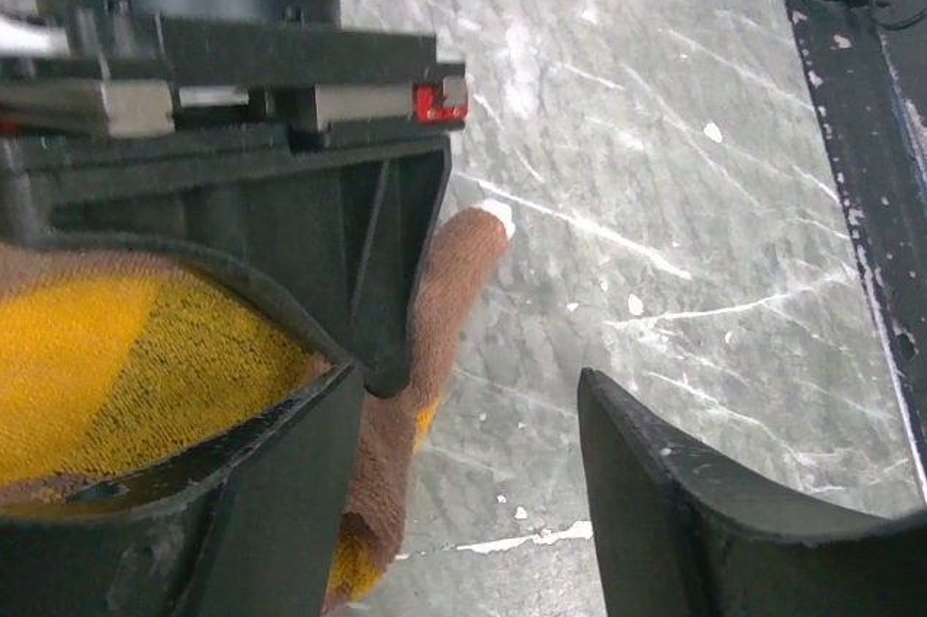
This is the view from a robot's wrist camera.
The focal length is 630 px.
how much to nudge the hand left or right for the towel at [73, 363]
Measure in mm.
Left by 110 mm.
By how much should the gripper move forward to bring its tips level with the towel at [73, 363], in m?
0.015 m.
